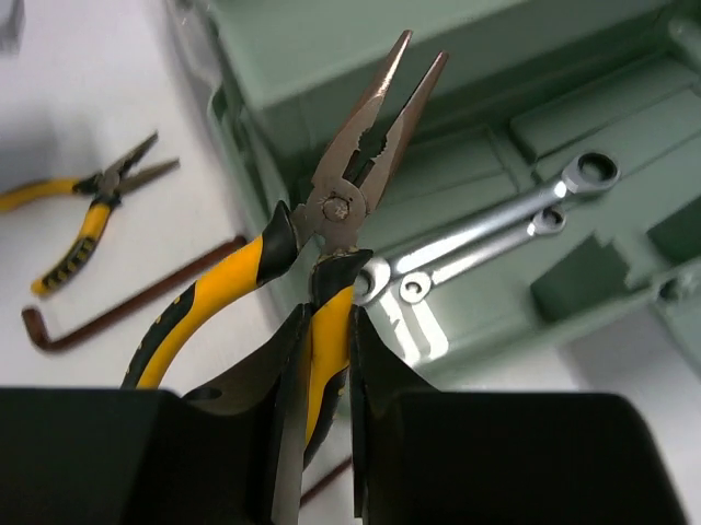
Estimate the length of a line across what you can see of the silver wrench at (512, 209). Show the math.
Real size ≈ 21.1 cm
Edges: (363, 280), (615, 162)
Apparent size = √((615 − 363)² + (280 − 162)²) = 278 px
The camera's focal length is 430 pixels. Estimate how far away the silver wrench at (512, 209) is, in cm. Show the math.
Depth = focal length × real size / apparent size = 430 × 21.1 / 278 = 32.6 cm
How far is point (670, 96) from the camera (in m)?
0.347
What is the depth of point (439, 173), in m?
0.340
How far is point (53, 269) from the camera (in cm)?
33.1
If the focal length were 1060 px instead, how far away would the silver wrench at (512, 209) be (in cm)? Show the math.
Depth = focal length × real size / apparent size = 1060 × 21.1 / 278 = 80.5 cm
